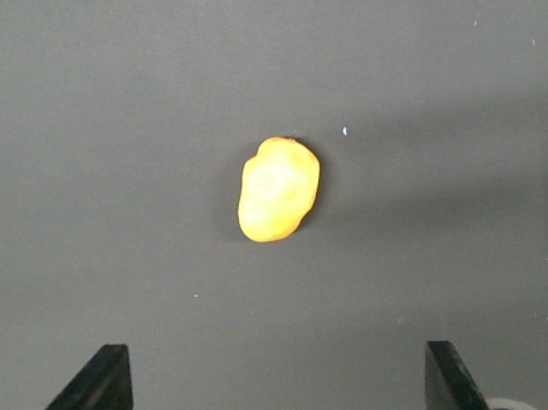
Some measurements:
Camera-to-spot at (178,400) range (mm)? ~567 mm.
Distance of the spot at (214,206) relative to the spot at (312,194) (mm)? ~102 mm.
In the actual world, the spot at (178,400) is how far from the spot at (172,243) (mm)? ~184 mm.
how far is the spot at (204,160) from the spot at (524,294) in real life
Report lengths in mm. ~339 mm.
